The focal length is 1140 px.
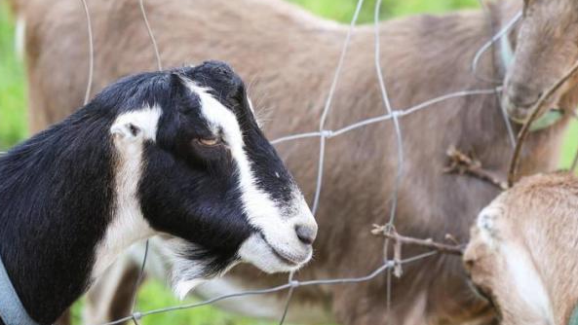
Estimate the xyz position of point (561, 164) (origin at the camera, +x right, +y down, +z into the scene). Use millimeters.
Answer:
(1233, 10, 5092)

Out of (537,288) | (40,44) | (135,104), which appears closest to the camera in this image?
(135,104)

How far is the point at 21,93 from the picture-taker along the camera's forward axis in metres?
5.54

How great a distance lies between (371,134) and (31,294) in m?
1.41

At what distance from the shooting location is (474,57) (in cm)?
352

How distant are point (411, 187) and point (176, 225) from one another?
1185mm

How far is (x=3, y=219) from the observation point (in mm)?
2472

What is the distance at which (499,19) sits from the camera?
3.56 m

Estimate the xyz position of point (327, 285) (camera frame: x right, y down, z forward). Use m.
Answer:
(0.13, 0.40, 3.66)

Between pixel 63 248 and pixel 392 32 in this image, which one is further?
pixel 392 32

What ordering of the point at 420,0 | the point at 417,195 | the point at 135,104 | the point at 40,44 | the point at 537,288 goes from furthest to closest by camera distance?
the point at 420,0, the point at 40,44, the point at 417,195, the point at 537,288, the point at 135,104

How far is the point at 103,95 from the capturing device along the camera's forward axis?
245 cm

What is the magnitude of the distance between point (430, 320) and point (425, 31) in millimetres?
938

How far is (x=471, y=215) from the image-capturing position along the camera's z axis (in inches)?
134

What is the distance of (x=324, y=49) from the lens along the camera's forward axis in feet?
12.6

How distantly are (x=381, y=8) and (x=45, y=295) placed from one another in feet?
14.5

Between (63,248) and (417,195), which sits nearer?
(63,248)

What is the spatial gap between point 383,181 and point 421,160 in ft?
0.45

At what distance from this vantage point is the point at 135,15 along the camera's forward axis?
13.0 feet

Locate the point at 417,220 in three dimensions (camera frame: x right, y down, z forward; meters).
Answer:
(0.39, 0.17, 3.42)

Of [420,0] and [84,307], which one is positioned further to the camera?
[420,0]

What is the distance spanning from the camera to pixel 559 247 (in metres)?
2.85

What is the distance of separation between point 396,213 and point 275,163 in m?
1.08
